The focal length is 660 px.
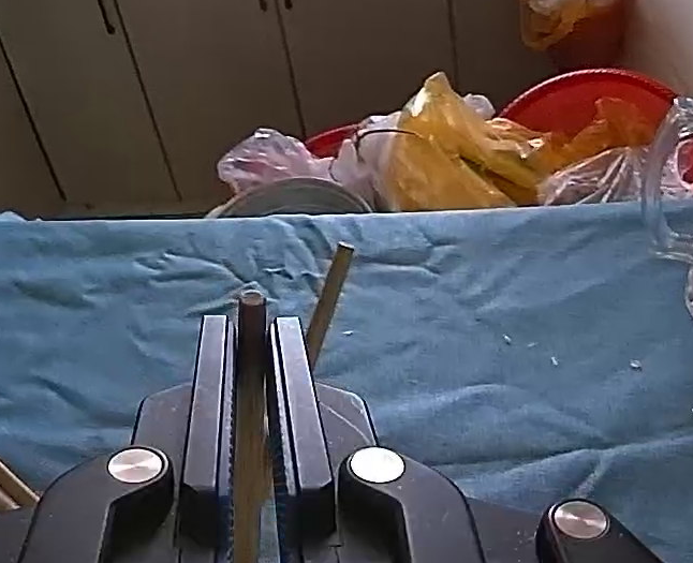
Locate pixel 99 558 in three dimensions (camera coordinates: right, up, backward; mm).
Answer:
(-25, -31, -64)

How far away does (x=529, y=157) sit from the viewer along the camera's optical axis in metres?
0.805

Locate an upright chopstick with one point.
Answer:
(249,454)

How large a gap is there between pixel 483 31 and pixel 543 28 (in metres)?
0.257

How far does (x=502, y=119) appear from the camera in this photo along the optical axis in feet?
2.791

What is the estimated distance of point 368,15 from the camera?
1.315 meters

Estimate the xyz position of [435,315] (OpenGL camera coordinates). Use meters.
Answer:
(0.058, -0.023, -0.430)

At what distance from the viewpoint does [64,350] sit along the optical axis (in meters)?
0.436

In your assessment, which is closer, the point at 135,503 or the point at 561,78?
the point at 135,503

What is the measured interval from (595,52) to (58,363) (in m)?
1.058

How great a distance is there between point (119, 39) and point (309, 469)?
4.987 ft

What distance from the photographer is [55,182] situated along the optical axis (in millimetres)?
1716

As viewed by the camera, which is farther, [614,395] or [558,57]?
[558,57]

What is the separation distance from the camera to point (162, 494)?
7.9 centimetres

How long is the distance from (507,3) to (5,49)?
1.216 meters

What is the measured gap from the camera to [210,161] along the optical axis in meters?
1.626

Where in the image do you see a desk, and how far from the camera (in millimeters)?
(467, 346), 408 millimeters

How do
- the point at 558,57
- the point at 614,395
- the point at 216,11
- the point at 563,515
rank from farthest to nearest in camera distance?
the point at 216,11 > the point at 558,57 > the point at 614,395 > the point at 563,515

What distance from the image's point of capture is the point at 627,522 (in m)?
0.305
